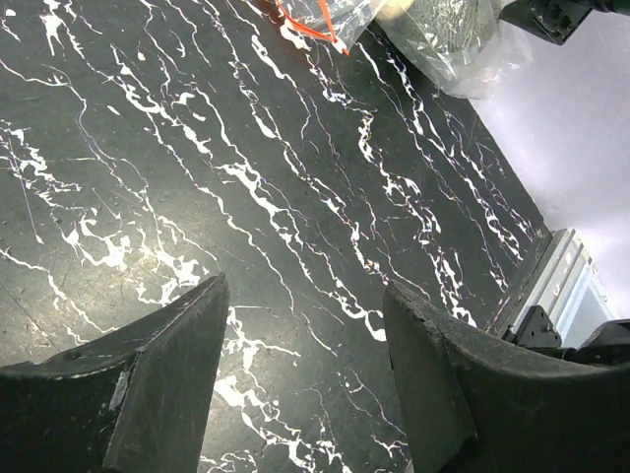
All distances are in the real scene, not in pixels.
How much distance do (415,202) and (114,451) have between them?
0.433 meters

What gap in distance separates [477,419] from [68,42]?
369mm

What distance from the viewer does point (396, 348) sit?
0.125 metres

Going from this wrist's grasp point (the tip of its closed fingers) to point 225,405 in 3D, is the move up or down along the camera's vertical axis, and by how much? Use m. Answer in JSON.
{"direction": "down", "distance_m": 0.109}

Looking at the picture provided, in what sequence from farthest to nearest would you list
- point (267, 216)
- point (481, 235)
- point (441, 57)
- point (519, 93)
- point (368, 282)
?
1. point (519, 93)
2. point (481, 235)
3. point (441, 57)
4. point (368, 282)
5. point (267, 216)

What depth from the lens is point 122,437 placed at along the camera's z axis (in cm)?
6.7

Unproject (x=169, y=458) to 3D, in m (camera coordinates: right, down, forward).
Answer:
(-0.033, 0.052, 0.090)

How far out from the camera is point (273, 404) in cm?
31.3

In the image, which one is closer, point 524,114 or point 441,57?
point 441,57

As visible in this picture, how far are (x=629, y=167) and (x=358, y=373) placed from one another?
48.8 centimetres

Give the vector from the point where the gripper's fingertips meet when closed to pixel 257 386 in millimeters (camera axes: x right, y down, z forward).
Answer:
(-39, 100, 161)

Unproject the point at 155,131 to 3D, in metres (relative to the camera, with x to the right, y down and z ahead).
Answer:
(-0.127, -0.089, 0.318)

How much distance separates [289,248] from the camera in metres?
0.356

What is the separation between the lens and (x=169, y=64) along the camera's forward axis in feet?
1.114

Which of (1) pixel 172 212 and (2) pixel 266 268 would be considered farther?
(2) pixel 266 268

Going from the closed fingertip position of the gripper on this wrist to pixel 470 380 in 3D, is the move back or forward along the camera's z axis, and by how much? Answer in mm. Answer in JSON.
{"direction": "back", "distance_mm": 81}

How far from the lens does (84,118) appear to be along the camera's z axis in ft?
0.956

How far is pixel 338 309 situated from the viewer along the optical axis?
0.367m

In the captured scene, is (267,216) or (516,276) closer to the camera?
(267,216)

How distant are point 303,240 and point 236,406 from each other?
15.4cm

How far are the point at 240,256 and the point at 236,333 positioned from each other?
0.210ft

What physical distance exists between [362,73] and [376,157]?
0.364ft

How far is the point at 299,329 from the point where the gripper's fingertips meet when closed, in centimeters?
20.2

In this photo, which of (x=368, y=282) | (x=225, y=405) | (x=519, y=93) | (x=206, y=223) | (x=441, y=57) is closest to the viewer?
(x=225, y=405)

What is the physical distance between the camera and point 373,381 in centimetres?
36.8

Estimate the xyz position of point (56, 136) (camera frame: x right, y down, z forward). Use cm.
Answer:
(-18.4, -7.5, 27.9)

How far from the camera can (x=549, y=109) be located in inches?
21.71
